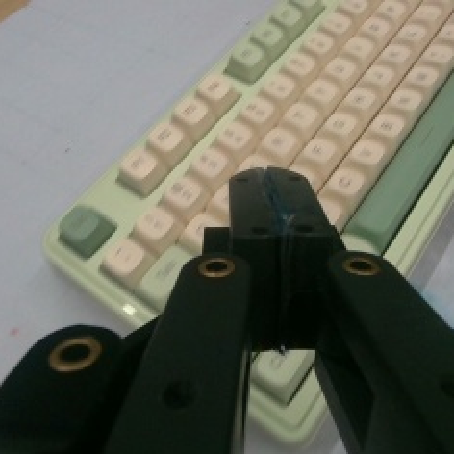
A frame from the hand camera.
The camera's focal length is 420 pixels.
Operator: Which side of the image would the Ctrl key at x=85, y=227 move toward on its way to the keyboard at x=360, y=91, the left or the right?
Robot: Right.
Operator: Assess: is the Ctrl key narrow enough for a finger spread of 3.5 centimetres? (Y/N)
Robot: Y.
Operator: If the robot picked up the Ctrl key and carried it over to the keyboard at x=360, y=91, would it move up or down in the image?
Robot: Up.
